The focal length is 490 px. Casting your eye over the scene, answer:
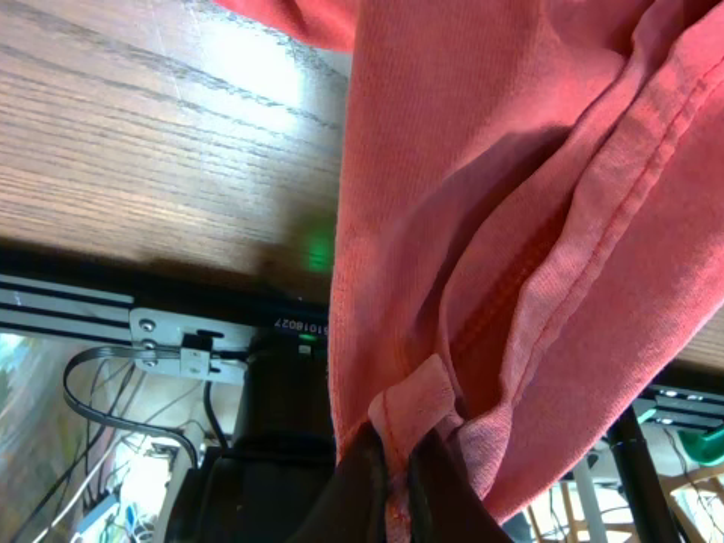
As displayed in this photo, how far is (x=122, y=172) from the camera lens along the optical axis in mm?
248

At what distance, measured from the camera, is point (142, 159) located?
0.794 ft

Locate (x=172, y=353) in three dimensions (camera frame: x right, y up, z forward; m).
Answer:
(-0.115, -0.050, 0.308)

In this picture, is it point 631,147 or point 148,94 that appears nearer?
point 631,147

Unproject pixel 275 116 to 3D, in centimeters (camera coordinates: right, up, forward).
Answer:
(-3.8, 6.9, 22.3)

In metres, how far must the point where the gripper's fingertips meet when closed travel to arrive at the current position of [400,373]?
0.037

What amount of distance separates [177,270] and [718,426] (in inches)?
17.50

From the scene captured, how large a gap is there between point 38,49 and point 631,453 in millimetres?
420

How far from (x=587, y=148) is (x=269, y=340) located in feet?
0.681

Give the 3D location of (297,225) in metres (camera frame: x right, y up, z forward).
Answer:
(-0.034, 0.025, 0.269)

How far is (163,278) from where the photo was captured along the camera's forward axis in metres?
0.300

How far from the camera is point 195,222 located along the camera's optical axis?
0.271 meters

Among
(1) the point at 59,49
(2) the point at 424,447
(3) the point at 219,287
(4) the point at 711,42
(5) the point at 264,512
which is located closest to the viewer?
(2) the point at 424,447

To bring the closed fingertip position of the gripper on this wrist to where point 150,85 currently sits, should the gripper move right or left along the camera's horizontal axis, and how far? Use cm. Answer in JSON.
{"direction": "left", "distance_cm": 9.6}

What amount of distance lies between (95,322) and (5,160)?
0.102 metres

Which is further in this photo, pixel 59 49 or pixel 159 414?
pixel 159 414

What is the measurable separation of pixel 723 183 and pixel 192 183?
0.232 m

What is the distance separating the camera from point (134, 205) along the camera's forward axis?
263 millimetres

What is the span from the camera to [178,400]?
11.92 inches

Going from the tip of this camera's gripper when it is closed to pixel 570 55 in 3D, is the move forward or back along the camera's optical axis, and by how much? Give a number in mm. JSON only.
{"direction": "forward", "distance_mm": 55}

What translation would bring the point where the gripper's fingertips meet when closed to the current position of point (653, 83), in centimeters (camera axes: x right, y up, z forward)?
(9.3, 9.8, 6.4)

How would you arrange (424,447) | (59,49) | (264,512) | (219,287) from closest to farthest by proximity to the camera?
(424,447)
(59,49)
(264,512)
(219,287)

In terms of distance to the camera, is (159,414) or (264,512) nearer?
(264,512)

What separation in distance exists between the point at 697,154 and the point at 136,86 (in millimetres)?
225

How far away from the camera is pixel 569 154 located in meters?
0.162

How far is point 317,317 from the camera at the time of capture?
1.011 ft

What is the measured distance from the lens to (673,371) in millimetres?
359
